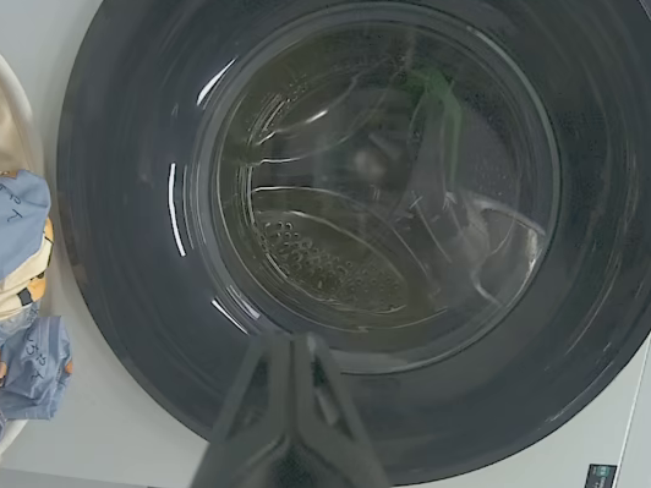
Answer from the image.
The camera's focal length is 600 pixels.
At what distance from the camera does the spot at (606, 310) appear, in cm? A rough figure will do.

48

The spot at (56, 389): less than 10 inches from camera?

No.

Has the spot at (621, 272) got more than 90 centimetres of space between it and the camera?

No.

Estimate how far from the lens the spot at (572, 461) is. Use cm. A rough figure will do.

56

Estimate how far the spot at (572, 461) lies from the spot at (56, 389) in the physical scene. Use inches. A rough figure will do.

18

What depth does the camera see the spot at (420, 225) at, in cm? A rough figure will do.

52

